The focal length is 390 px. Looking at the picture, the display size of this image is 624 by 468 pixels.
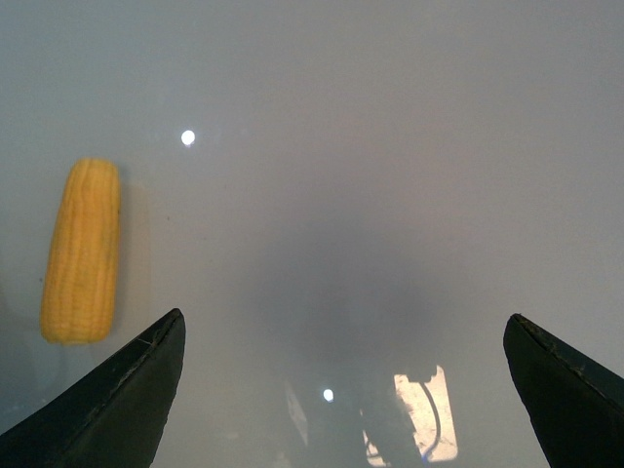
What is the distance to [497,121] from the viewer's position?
0.345 m

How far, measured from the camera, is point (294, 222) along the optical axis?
0.343 meters

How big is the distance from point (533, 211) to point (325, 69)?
23.0cm

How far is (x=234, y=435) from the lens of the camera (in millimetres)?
305

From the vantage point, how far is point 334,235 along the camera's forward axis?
0.336m

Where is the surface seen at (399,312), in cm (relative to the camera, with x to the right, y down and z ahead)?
(7.0, 6.0, 31.4)

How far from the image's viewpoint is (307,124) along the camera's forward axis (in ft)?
1.201

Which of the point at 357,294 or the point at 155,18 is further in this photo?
the point at 155,18

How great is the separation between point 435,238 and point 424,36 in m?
0.202

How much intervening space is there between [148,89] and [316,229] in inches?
9.17

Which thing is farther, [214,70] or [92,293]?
[214,70]

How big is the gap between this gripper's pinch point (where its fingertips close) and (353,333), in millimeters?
223

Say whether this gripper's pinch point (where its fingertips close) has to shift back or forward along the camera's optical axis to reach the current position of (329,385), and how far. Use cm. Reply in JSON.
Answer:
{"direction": "forward", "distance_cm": 20.7}

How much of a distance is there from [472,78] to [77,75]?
40.6 centimetres

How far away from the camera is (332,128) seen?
36.2cm

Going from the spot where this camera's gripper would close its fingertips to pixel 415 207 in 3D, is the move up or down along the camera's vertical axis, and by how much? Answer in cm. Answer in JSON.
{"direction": "up", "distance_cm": 5.0}

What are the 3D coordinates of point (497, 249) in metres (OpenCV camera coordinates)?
(0.152, 0.009, 0.318)

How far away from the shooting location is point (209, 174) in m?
0.364

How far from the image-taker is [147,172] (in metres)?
0.370

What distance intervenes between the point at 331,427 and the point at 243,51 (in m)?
0.362

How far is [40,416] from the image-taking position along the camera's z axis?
0.065 metres

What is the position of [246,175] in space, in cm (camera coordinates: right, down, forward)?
(-6.1, -5.9, 36.0)

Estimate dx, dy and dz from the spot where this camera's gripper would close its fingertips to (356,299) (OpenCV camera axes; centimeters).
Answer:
(2.8, 2.8, 22.0)

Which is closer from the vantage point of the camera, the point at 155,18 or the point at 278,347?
the point at 278,347

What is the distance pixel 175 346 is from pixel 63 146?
15.27 inches
